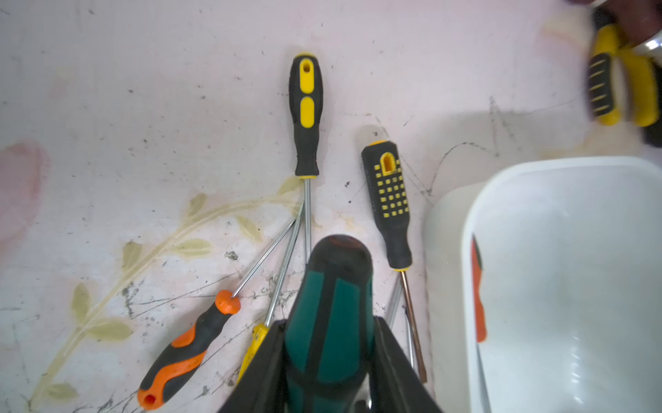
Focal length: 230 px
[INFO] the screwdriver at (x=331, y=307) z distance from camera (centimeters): 6.9
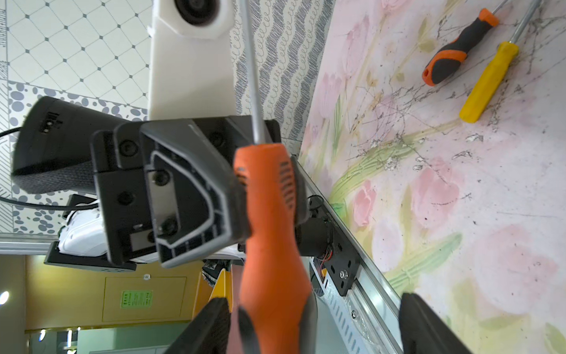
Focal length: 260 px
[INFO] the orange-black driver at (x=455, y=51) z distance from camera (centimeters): 24.0
